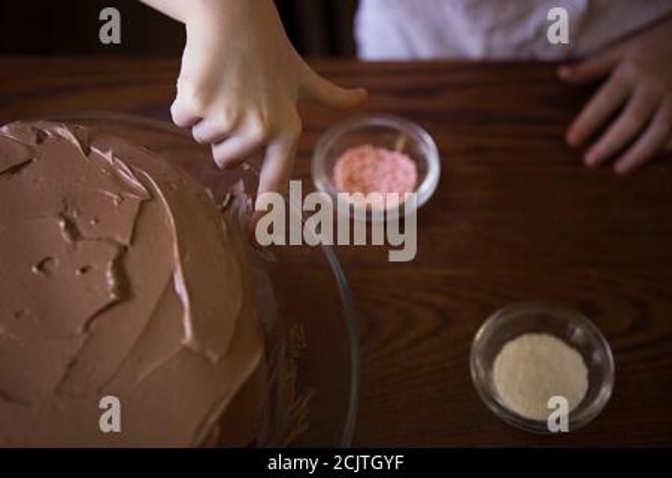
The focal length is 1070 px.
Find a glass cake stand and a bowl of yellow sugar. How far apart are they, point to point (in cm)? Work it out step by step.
Glass cake stand: at (281, 303), depth ≈ 55.6 cm
Bowl of yellow sugar: at (542, 368), depth ≈ 61.8 cm
Gap in the image plane ≈ 15.4 cm
Depth gap = 61.8 - 55.6 = 6.2 cm
Total distance = √(gap in the image plane² + depth gap²) = √(15.4² + 6.2²) = 16.6 cm
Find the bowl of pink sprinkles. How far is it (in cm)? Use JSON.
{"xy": [377, 165], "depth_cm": 68.6}
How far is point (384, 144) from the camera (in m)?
0.69
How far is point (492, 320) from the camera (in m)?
0.62
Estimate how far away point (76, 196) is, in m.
0.51
